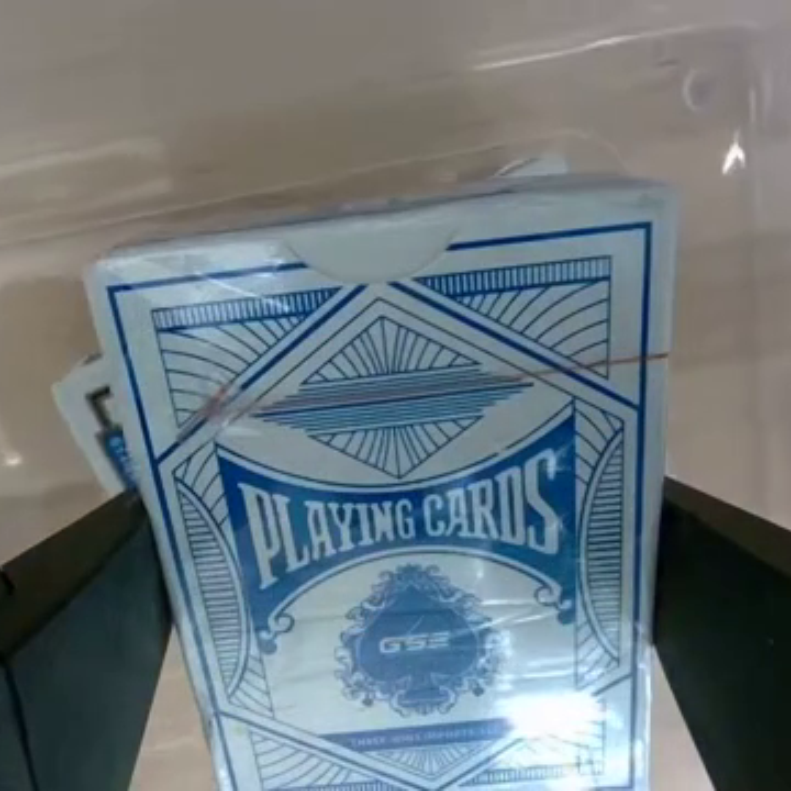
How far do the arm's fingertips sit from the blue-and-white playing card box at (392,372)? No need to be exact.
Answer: 3 centimeters
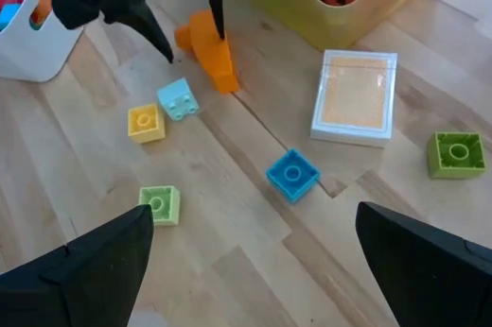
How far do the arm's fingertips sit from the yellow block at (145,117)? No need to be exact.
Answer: 24 centimeters
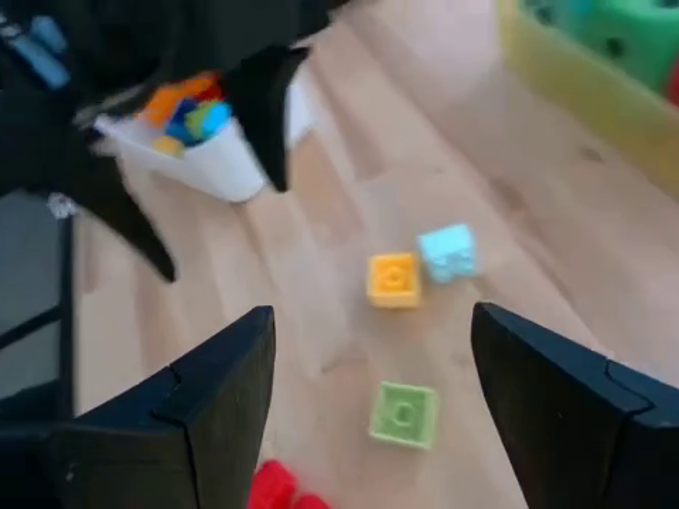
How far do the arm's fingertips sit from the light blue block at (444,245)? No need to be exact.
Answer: 20 centimeters
